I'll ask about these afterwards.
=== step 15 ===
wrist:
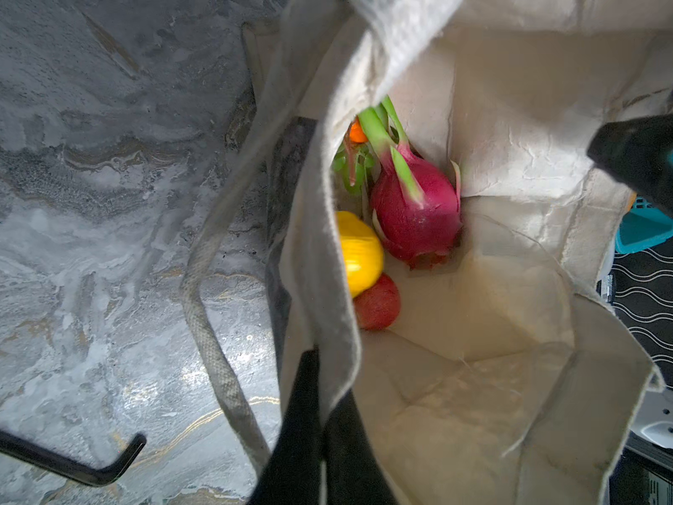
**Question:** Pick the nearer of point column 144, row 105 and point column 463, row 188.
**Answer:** Point column 144, row 105

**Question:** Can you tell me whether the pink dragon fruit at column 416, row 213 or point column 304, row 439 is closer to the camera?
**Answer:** Point column 304, row 439

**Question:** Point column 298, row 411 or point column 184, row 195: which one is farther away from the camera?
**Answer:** Point column 184, row 195

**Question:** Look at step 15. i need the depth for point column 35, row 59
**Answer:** 7.7 inches

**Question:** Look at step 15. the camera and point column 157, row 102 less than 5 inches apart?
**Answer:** No

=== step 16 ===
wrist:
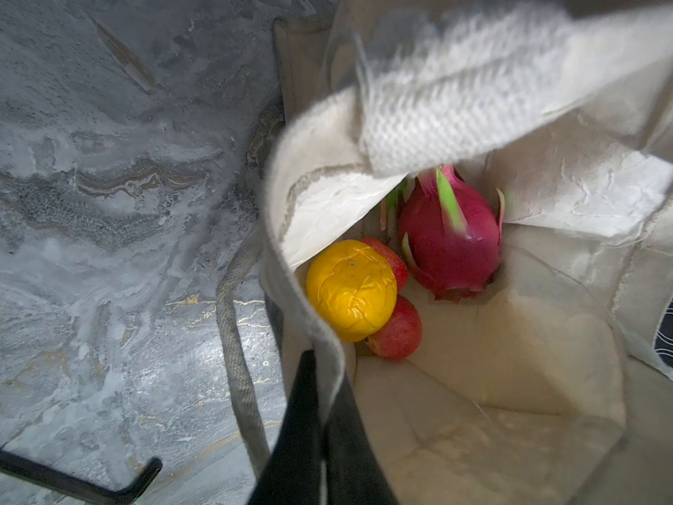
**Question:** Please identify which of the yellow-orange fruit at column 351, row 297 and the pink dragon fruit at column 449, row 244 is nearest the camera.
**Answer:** The yellow-orange fruit

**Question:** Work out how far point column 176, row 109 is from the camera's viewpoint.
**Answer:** 8.3 inches

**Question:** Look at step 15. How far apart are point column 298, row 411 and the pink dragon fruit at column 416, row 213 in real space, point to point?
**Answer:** 8.4 inches

